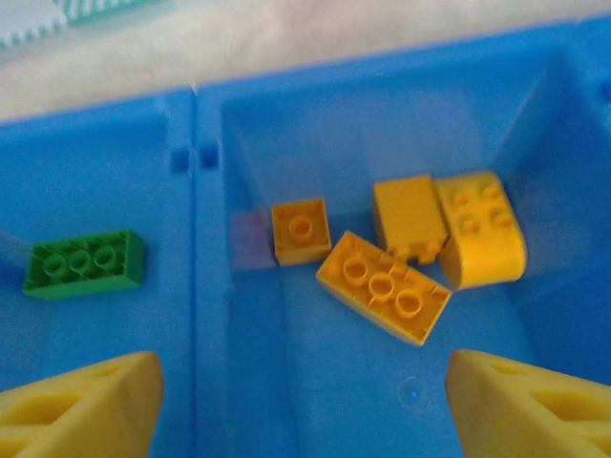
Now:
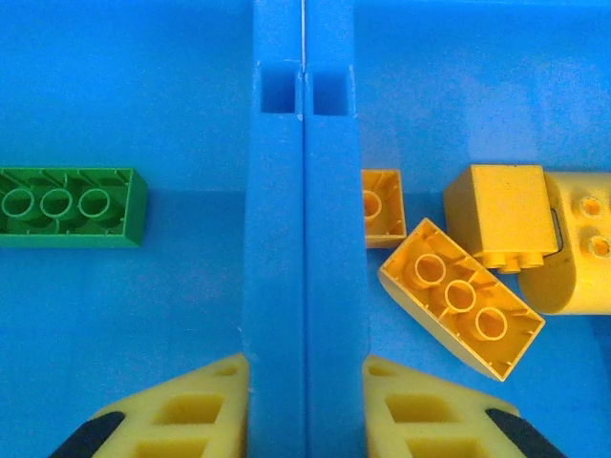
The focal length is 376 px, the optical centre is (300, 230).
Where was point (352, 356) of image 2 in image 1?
moved
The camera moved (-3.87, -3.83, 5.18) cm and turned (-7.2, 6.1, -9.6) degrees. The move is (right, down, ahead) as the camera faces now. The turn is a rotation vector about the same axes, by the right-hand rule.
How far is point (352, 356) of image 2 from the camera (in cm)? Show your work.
Same point in image 1: it moved, so can't triangulate
Depth ~ 6.1 cm
